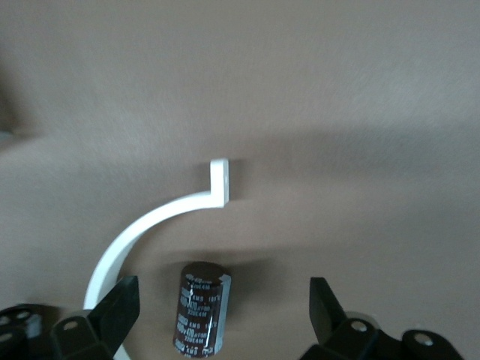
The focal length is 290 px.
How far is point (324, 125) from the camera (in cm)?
17.4
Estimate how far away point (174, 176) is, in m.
0.181
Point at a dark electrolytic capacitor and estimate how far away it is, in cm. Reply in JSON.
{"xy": [202, 307], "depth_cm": 16.2}
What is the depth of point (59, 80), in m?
0.175
